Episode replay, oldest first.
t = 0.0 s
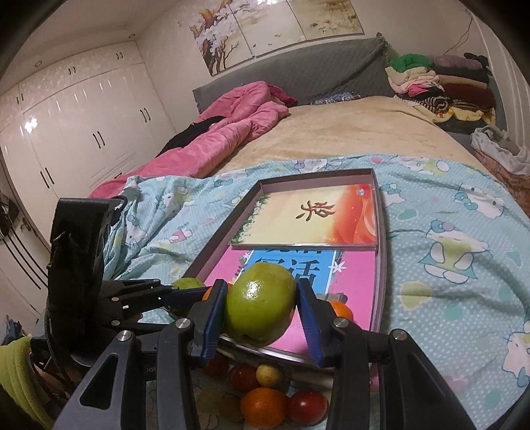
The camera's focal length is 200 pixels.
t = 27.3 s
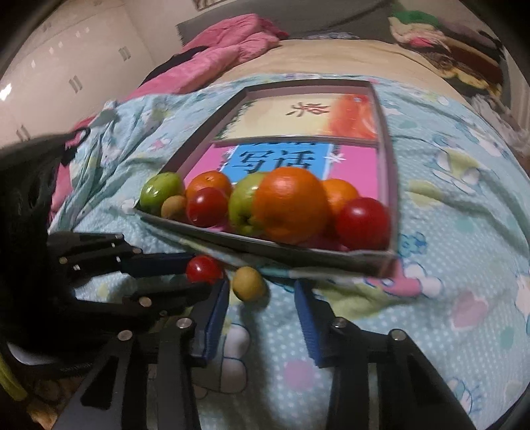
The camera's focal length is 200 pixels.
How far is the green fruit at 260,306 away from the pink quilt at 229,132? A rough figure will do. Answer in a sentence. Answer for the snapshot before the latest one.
The distance separating the green fruit at 260,306 and the pink quilt at 229,132 is roughly 34in.
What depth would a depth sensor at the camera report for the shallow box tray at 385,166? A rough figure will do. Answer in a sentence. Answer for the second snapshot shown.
Looking through the camera, the shallow box tray at 385,166 is about 6in away.
